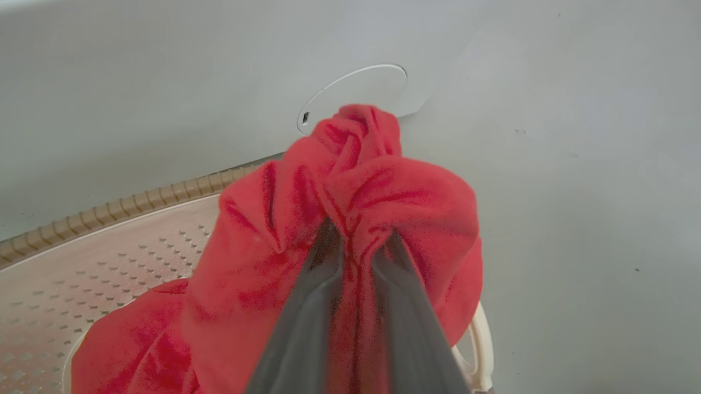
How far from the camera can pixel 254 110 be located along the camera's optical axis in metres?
0.258

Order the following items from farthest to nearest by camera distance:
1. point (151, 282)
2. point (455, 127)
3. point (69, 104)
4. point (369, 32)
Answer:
point (455, 127) > point (151, 282) > point (369, 32) > point (69, 104)

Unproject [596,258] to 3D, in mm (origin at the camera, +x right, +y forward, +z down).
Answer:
(327, 408, 82)

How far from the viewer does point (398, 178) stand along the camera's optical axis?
10.1cm

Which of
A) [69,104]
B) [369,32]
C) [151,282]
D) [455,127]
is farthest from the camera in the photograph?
[455,127]

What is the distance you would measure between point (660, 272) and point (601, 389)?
7.80 inches

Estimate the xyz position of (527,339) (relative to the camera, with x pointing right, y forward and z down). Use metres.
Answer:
(0.203, 0.355, 0.165)

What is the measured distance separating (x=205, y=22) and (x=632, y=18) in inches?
33.05

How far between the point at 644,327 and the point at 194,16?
0.572 m

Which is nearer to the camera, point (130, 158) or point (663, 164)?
point (130, 158)

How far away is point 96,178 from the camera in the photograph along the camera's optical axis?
0.255 m

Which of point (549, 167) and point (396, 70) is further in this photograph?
point (549, 167)

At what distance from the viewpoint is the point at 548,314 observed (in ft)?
1.215

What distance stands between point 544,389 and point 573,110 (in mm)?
411

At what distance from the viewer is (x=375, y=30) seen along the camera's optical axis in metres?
0.225

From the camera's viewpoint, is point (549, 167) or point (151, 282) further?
point (549, 167)

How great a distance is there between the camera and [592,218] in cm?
42.8

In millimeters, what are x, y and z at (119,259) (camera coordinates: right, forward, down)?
(-159, 225, 43)

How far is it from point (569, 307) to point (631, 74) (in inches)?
18.45

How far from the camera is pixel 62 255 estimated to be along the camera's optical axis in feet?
0.634

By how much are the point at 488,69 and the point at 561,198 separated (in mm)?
224

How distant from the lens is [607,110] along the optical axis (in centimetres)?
50.9

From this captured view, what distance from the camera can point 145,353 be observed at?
0.751 ft
